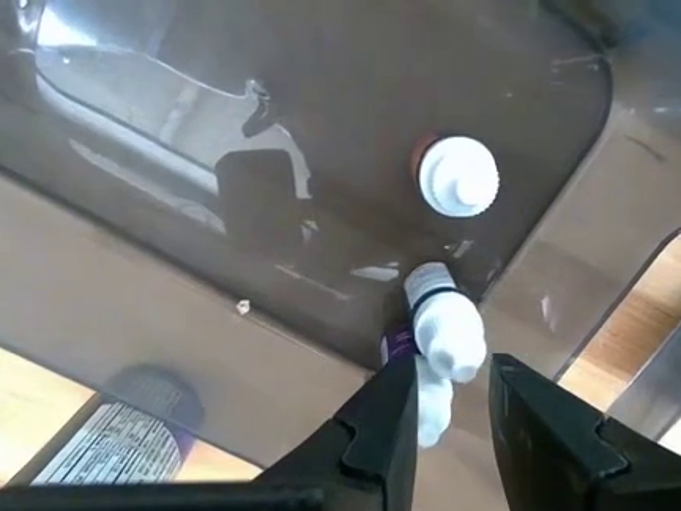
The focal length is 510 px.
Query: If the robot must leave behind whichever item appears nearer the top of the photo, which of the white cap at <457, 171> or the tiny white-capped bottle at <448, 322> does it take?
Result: The tiny white-capped bottle
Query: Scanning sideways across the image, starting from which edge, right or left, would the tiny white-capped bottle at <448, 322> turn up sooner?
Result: Right
